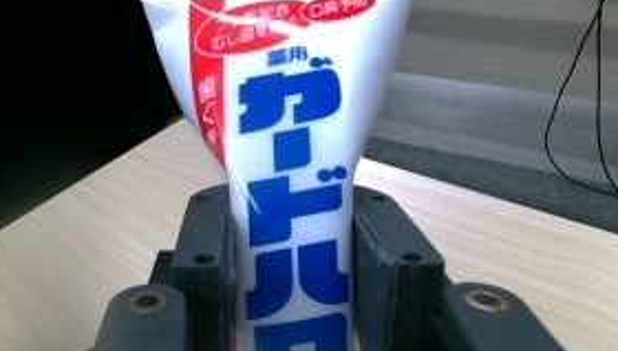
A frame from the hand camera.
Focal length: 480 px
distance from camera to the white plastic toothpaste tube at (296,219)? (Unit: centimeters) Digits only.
8.9
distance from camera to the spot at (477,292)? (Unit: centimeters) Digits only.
7.4
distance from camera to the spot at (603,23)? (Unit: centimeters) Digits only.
124.8
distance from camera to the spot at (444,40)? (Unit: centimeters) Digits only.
147.5
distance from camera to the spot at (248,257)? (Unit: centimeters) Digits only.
8.8
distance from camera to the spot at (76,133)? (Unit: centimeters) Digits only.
95.5
